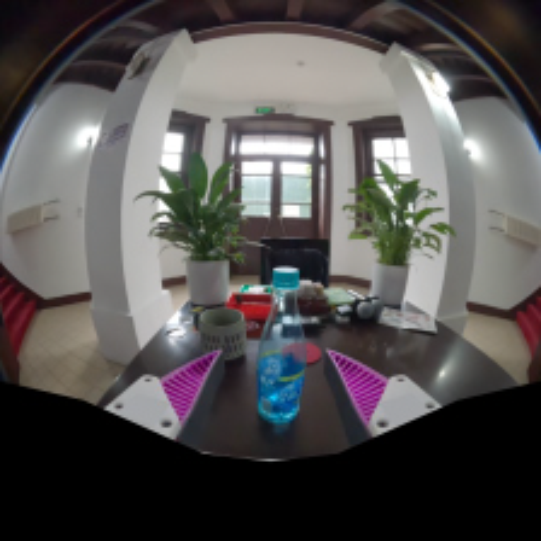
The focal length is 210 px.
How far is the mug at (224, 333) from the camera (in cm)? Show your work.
True size ≈ 8.9 cm
Edge pixels: (201, 333), (245, 333)
Apparent size = 245 - 201 = 44 px
Distance = focal length * true size / apparent size = 210 * 8.9 / 44 = 42.5 cm
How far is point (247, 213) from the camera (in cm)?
388.9
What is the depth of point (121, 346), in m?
1.15
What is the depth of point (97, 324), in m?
1.12
